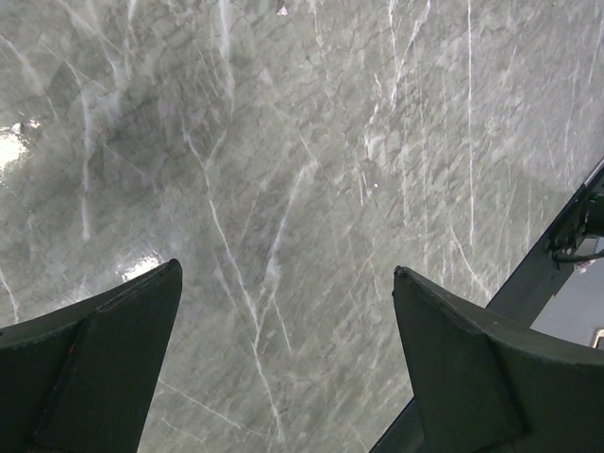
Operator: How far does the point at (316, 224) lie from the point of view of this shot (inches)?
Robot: 12.0 in or so.
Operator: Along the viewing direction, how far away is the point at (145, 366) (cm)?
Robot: Looks like 11.6 cm.
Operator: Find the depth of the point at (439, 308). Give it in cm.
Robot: I'd estimate 10.0 cm.
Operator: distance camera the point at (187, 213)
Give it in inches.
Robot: Roughly 9.7 in.
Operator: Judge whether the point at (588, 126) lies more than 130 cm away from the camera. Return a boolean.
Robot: False
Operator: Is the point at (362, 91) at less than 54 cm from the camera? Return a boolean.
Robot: True
